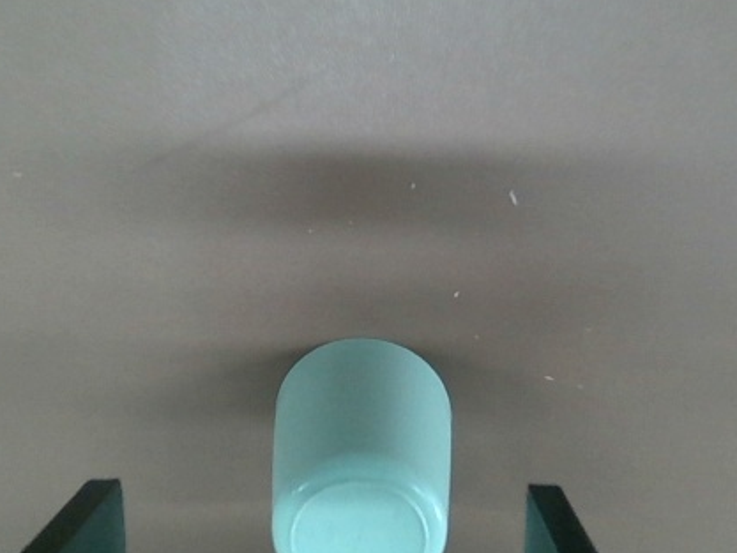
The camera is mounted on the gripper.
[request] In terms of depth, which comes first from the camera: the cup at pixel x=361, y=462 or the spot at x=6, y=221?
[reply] The cup at pixel x=361, y=462.
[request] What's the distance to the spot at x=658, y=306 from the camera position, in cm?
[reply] Roughly 28.3 centimetres.
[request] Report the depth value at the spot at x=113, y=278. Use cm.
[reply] Roughly 28.0 centimetres.
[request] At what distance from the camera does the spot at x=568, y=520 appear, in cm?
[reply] Roughly 13.1 centimetres.
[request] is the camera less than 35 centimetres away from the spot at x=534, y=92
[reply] Yes.
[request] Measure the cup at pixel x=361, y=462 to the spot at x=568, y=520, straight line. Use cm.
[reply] Roughly 9.5 centimetres.
